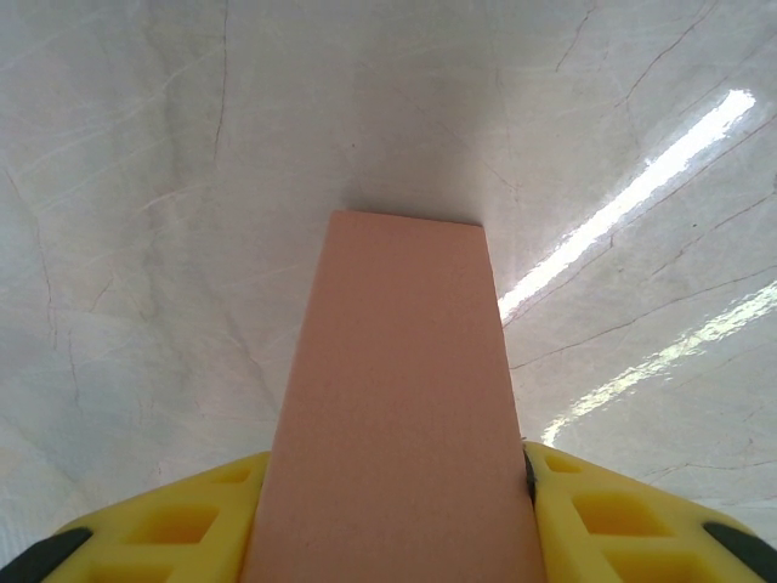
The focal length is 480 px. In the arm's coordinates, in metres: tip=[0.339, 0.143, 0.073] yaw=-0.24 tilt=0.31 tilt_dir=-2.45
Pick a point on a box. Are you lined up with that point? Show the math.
Box: at (393, 401)
Where the gripper would land: (428, 275)
Gap right in the image ≈ 0.000 m
Gap up in the image ≈ 0.020 m (measured parallel to the ground, though from here the point appears below the landing spot)
Image right, in the arm's axes = (cos(yaw), sin(yaw)) = (cos(-0.24), sin(-0.24)) = (0.971, -0.238)
Image up, in the arm's axes = (-sin(yaw), cos(yaw)) = (0.238, 0.971)
Move = gap right * image right + gap up * image up = 0.000 * (0.971, -0.238) + 0.020 * (0.238, 0.971) = (0.005, 0.019) m
New position = tip + move = (0.339, 0.143) + (0.005, 0.019) = (0.344, 0.162) m
Distance to move = sqrt(0.005^2 + 0.019^2) = 0.01965 m
Lined up (within 0.02 m)? 0.01965 < 0.02, so yes
